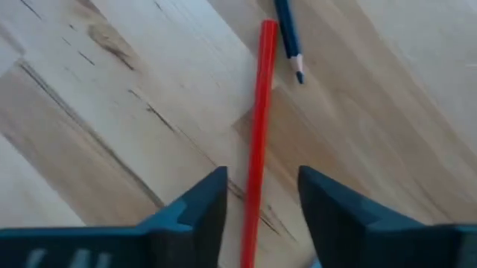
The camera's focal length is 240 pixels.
Find the offset of the blue pencil at [288, 33] from the fingertip point, expressed in the gripper frame. No need to be exact.
Right 1 cm, then up 6 cm, then forward 3 cm.
Does the hand's line of travel pass the red pencil at [257, 141] at a distance of 3 cm or less?
Yes.
